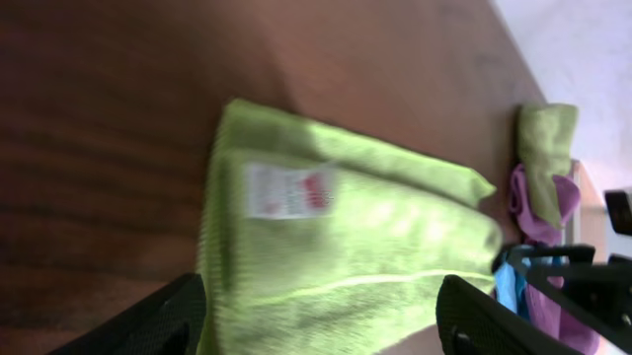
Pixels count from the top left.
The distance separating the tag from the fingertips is 5.2 centimetres.
